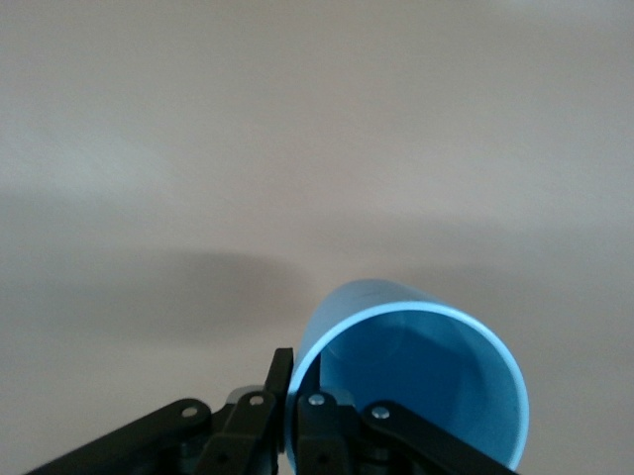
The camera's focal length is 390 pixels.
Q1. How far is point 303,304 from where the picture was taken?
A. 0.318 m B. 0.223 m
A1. A.

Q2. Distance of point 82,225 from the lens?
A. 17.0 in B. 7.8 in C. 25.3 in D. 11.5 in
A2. D.

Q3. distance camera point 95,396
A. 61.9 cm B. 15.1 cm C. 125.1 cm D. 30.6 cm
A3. D.

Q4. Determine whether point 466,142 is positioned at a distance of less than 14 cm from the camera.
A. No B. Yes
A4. A.

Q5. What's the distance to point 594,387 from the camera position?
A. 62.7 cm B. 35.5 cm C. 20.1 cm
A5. B.

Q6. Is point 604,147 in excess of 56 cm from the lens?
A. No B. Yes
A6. A.

